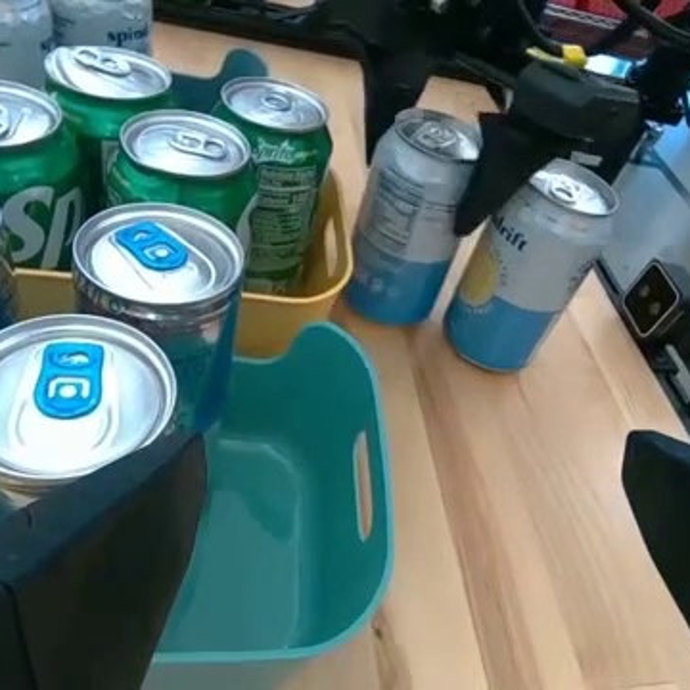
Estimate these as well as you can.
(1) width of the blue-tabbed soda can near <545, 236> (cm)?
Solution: Approx. 6 centimeters
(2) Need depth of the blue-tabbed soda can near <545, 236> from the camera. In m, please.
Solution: Approx. 0.33 meters
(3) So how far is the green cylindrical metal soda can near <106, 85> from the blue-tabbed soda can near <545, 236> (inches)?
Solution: Approx. 9 inches
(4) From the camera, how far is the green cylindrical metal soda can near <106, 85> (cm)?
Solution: Approx. 29 centimeters
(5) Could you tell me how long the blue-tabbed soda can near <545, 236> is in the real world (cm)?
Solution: Approx. 13 centimeters
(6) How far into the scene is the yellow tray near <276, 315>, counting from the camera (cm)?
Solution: Approx. 29 centimeters
